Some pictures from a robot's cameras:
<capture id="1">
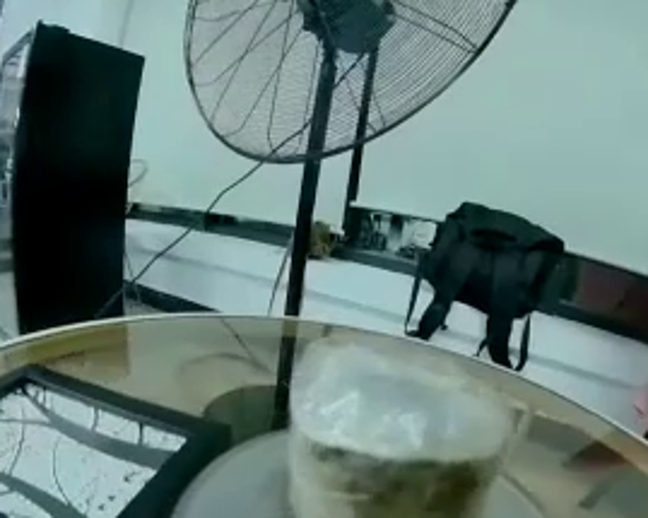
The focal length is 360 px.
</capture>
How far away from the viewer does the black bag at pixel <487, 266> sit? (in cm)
About 108.0 cm.
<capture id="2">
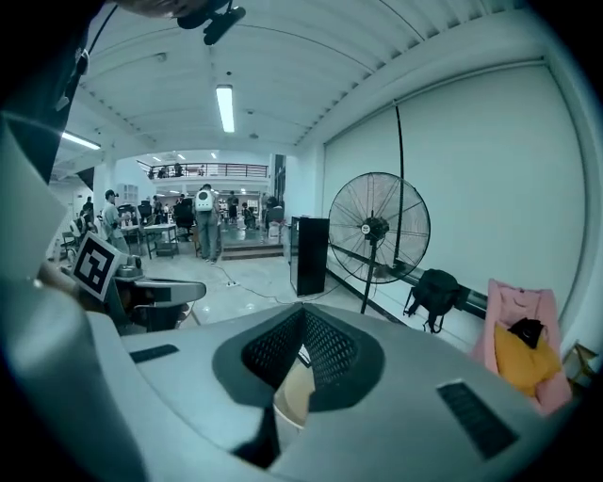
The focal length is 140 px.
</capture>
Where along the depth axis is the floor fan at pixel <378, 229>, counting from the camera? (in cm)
About 95.5 cm.
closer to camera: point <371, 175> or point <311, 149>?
Point <371, 175>.
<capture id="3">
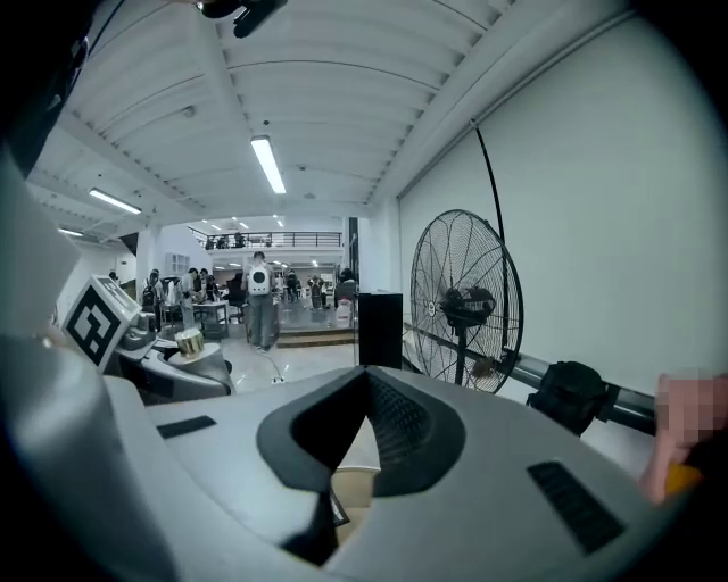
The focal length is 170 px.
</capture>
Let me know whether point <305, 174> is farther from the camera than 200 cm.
Yes.
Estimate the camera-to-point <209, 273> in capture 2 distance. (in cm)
About 231.9 cm.
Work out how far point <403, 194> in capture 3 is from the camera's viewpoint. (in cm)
About 271.9 cm.
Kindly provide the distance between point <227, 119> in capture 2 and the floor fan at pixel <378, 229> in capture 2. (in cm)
About 263.6 cm.
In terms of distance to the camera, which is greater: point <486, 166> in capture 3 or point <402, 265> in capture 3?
Point <402, 265> in capture 3.
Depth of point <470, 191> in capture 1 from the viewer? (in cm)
About 131.0 cm.
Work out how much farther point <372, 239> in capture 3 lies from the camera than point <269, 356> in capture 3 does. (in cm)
About 132.6 cm.
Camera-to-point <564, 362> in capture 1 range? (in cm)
About 99.8 cm.
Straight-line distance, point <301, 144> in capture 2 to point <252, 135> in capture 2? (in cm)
About 147.4 cm.
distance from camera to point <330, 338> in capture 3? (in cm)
About 328.3 cm.
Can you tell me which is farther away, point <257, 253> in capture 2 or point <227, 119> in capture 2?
Point <257, 253> in capture 2.
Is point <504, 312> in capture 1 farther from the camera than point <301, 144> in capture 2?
No.
